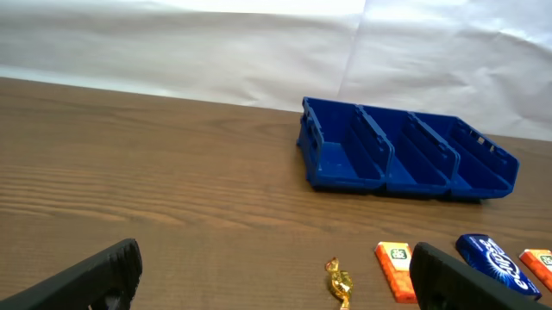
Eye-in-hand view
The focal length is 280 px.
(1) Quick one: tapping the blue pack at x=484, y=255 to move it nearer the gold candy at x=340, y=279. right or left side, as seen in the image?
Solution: Right
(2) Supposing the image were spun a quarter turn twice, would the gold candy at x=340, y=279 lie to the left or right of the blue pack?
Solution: Right
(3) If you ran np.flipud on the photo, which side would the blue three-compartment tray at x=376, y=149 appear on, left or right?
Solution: Right
